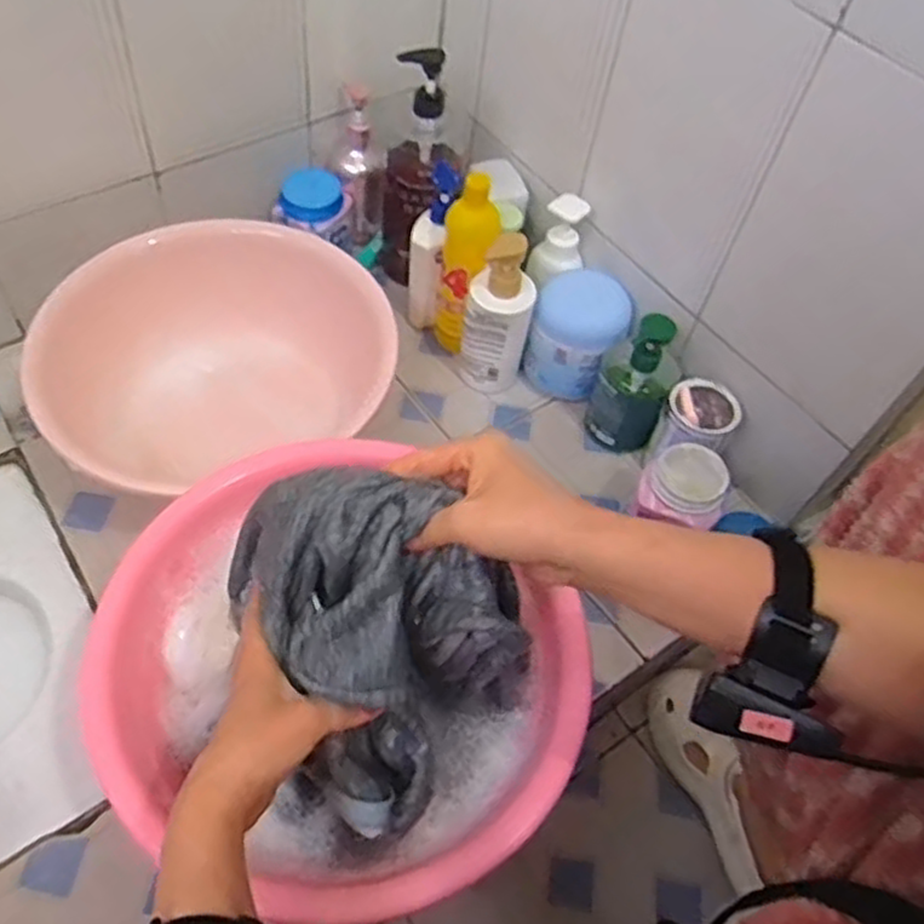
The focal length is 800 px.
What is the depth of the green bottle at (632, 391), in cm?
85.5
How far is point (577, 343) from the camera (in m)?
0.86
